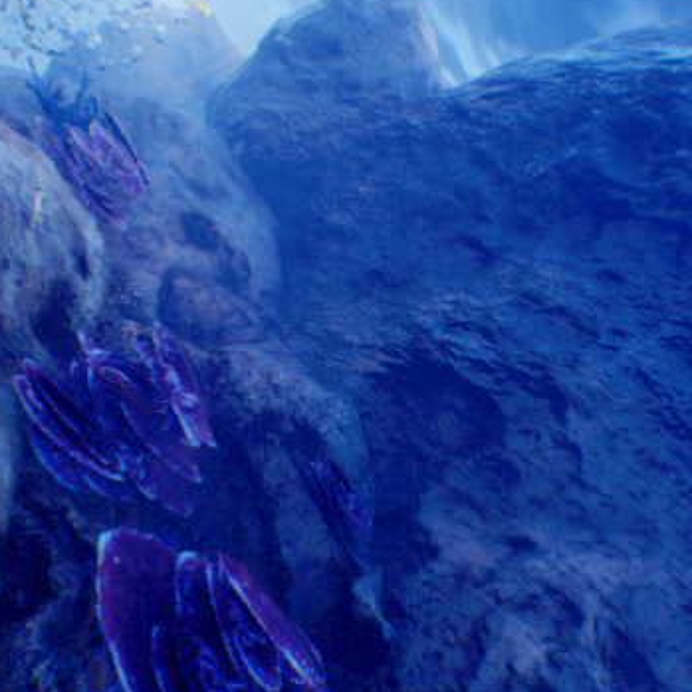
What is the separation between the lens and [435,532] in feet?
17.2

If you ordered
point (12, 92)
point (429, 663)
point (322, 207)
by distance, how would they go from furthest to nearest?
point (322, 207), point (12, 92), point (429, 663)

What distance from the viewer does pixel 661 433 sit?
18.4 feet

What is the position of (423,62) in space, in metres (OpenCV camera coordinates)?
(1.12, -4.03, 9.03)

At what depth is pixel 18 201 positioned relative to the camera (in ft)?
14.1

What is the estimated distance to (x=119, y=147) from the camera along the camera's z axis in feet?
20.8

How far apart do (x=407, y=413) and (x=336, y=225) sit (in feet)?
9.58

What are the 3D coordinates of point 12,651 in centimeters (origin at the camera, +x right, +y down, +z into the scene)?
(-168, 155, 329)

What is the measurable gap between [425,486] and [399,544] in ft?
1.99

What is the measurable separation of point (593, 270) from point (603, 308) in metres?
0.50

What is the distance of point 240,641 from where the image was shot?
3.29 meters

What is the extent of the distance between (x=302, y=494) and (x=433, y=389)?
155cm

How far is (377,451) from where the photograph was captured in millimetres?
5953

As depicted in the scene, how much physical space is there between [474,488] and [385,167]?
13.9 feet

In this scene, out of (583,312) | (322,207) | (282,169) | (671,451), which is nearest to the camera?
(671,451)

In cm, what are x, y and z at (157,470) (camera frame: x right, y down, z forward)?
(-156, 104, 536)

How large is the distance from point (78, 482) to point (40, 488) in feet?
1.18

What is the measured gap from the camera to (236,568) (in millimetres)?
3546

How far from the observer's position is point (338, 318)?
7057mm

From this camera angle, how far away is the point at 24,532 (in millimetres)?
3683

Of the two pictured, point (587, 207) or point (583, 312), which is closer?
point (583, 312)

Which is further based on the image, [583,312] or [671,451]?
[583,312]

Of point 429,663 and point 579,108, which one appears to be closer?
point 429,663
